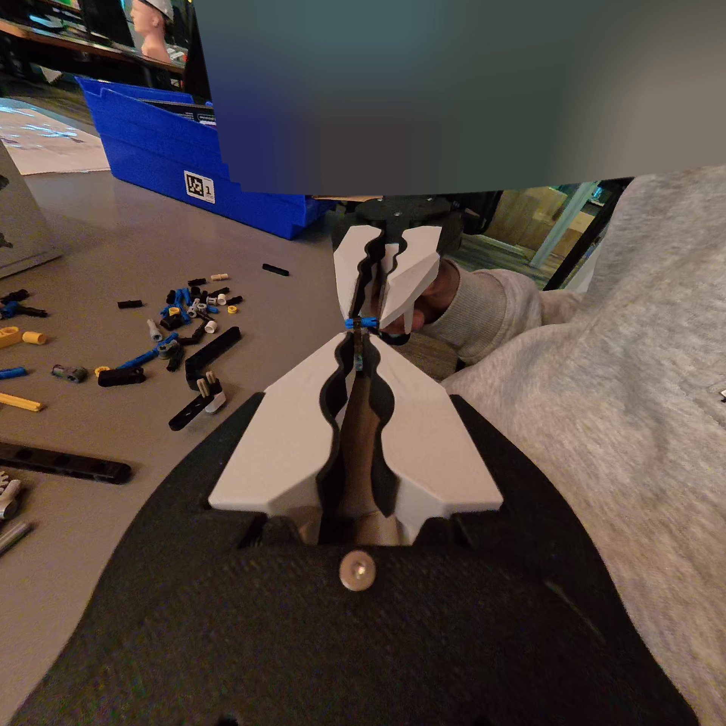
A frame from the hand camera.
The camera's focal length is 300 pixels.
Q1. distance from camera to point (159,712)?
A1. Seen from the camera, point (159,712) lies at a depth of 37 mm.

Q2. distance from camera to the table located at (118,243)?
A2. Seen from the camera, the table located at (118,243) lies at a depth of 311 mm.

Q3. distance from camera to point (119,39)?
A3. Seen from the camera, point (119,39) lies at a depth of 2579 mm.

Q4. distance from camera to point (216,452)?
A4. Seen from the camera, point (216,452) lies at a depth of 75 mm.

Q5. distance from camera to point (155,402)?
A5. Seen from the camera, point (155,402) lies at a depth of 191 mm.

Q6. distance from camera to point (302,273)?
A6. Seen from the camera, point (302,273) lies at a depth of 371 mm.

